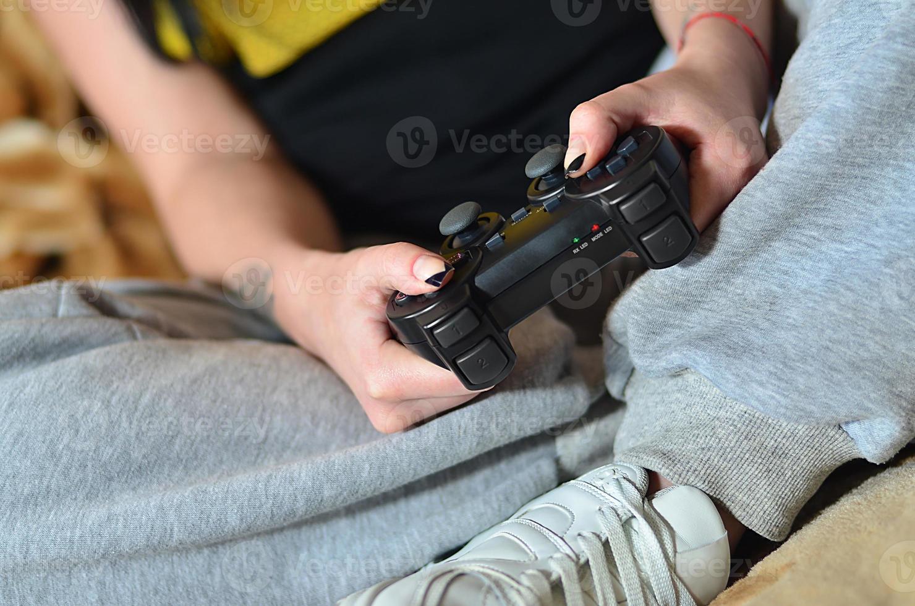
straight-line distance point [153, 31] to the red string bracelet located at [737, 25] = 434 mm
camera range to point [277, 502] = 493 mm
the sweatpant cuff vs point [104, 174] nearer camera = the sweatpant cuff
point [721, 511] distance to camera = 490 mm
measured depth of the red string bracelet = 558 mm
